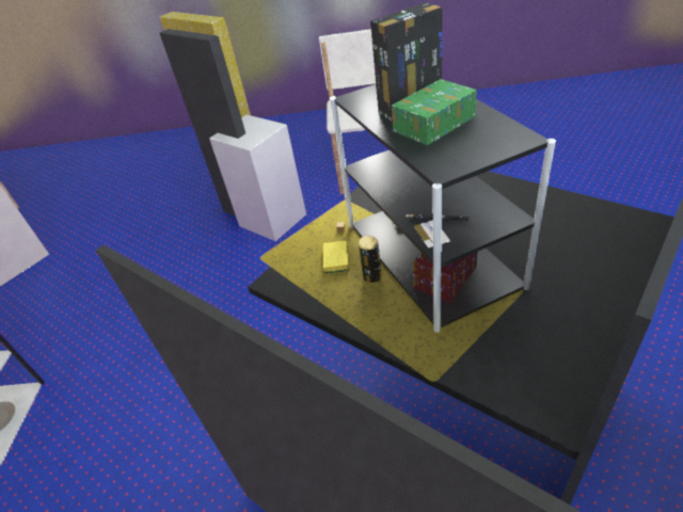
[request] how far away is the sponge @ (335, 257) from the box @ (433, 111)
Tell me briefly.
[reply] Best guess: 0.55 m.
[request] How far from the camera would you say the box @ (433, 111) is? Tell me briefly.
[reply] 1.03 m from the camera.
[request] Which is further into the scene, the sponge @ (335, 257) or the card @ (427, 234)? Tell me briefly.
[reply] The farther one is the sponge.
